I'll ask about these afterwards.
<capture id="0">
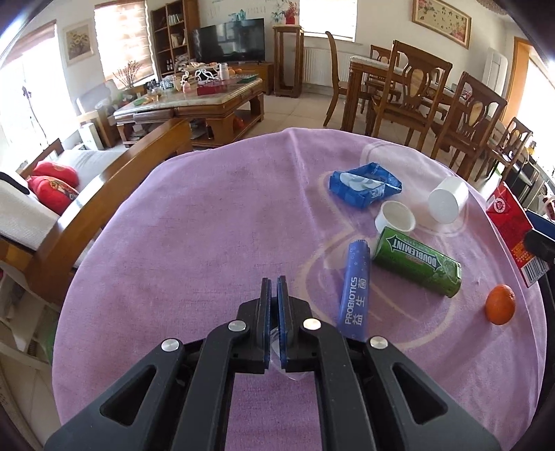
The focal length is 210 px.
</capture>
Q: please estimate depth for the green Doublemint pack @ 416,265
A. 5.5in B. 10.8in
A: A
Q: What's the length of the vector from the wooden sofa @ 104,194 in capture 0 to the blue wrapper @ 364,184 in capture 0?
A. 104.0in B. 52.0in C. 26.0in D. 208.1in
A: C
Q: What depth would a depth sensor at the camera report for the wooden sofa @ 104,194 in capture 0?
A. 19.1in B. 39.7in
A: A
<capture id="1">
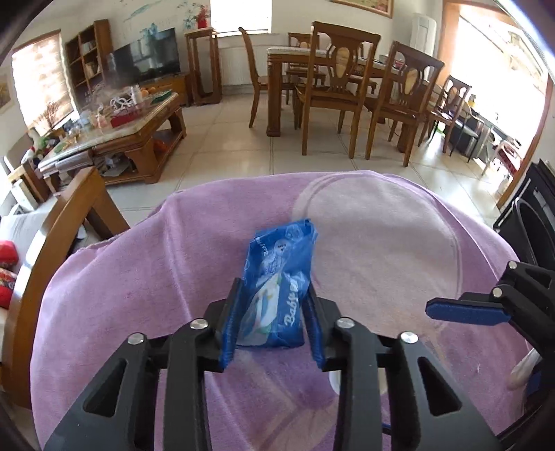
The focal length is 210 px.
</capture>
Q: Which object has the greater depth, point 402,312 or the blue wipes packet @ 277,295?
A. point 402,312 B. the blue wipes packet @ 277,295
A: A
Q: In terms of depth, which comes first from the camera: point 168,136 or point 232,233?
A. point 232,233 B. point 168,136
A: A
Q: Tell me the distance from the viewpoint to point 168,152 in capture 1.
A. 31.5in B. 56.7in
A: B
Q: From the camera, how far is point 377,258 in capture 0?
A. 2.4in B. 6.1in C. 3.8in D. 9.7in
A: B
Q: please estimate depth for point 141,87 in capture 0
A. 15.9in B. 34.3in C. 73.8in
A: C
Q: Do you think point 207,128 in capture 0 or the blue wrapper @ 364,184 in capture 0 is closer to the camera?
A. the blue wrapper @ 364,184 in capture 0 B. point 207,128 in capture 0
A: A
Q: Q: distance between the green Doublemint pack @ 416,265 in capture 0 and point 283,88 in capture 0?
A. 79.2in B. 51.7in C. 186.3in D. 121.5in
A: D
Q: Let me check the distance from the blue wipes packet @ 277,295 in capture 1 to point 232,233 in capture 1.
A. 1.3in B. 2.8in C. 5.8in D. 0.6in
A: B
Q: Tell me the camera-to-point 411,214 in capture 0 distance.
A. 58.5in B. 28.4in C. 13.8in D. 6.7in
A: D
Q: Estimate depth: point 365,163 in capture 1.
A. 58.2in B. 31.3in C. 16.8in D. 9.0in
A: A
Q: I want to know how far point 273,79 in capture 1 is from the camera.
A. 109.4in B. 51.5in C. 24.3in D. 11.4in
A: B
